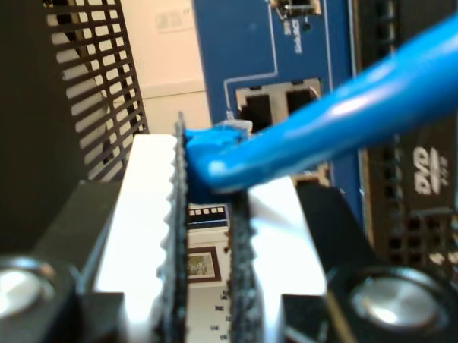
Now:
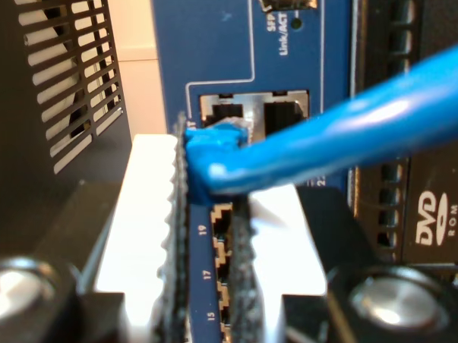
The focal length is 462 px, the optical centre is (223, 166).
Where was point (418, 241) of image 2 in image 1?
[417, 190]
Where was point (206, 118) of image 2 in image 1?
[241, 108]
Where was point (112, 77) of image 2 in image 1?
[136, 107]
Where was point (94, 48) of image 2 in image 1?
[119, 83]
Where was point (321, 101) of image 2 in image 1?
[330, 85]
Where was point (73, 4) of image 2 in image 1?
[100, 43]
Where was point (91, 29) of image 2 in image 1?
[116, 65]
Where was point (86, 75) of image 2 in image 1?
[115, 106]
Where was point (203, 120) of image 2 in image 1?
[239, 109]
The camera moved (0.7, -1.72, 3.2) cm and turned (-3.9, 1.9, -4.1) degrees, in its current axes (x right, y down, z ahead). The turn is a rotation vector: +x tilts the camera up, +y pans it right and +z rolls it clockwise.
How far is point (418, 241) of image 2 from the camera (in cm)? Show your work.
Same point in image 1: (417, 190)
Lens distortion: small
Without the rotation = (417, 190) rotated by (3.9, -1.9, 4.1) degrees = (398, 171)
Disparity in y = 171 - 241 = -70 px
Pixels from centre = 171 - 166 = 5 px
Depth = (focal length × move down - pixels from centre × move ahead) / disparity = (462 × (-1.72) - 5 × 3.2) / (-70) = (-794.64 - 16) / (-70) = -810.64 / (-70) = 11.6 cm
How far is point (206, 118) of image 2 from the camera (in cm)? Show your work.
Same point in image 1: (241, 108)
Lens distortion: small
Without the rotation = (241, 108) rotated by (3.9, -1.9, 4.1) degrees = (231, 77)
Disparity in y = 77 - 118 = -41 px
Pixels from centre = 77 - 166 = -89 px
Depth = (focal length × move down - pixels from centre × move ahead) / disparity = (462 × (-1.72) - (-89) × 3.2) / (-41) = (-794.64 - (-284.8)) / (-41) = -509.84 / (-41) = 12.4 cm
